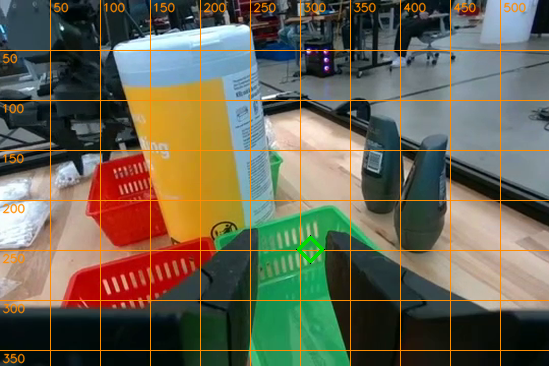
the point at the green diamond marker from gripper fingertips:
203 mm
